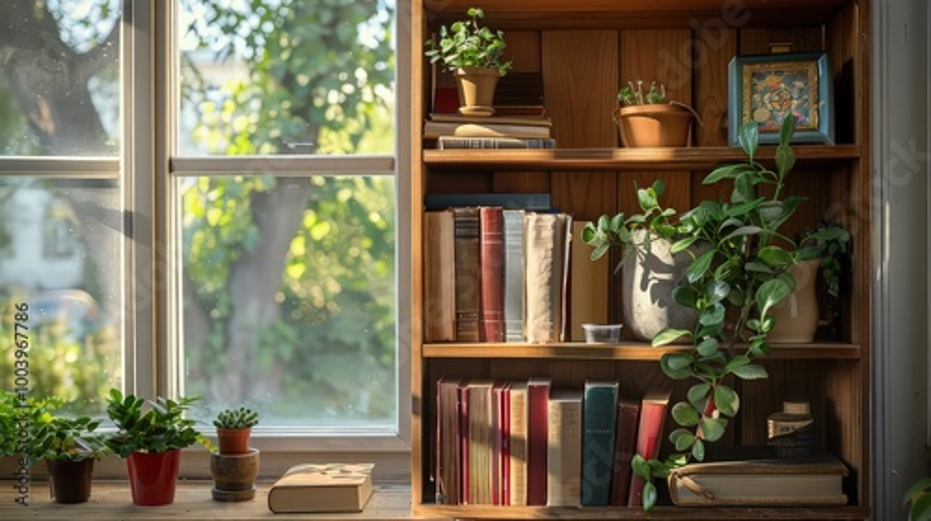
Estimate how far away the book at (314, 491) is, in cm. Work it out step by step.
Endpoints: (269, 488), (373, 487)
True span ≈ 21.8 cm
Span in pixels = √((373 - 269)² + (488 - 487)²) = 104 px
Focal length ≈ 1260 px
Distance = focal length × true span / span in pixels = 1260 × 21.8 / 104 = 264.1 cm
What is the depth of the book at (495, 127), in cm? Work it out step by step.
Endpoints: (424, 125), (551, 125)
True span ≈ 26.8 cm
Span in pixels = 551 - 424 = 127 px
Distance = focal length × true span / span in pixels = 1260 × 26.8 / 127 = 265.9 cm
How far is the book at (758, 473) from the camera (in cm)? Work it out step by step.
Endpoints: (668, 477), (846, 476)
True span ≈ 36.3 cm
Span in pixels = √((846 - 668)² + (477 - 476)²) = 178 px
Distance = focal length × true span / span in pixels = 1260 × 36.3 / 178 = 257.0 cm
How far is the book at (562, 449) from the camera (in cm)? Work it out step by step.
Endpoints: (565, 390), (564, 506)
True span ≈ 24.1 cm
Span in pixels = √((565 - 564)² + (506 - 390)²) = 116 px
Distance = focal length × true span / span in pixels = 1260 × 24.1 / 116 = 261.8 cm
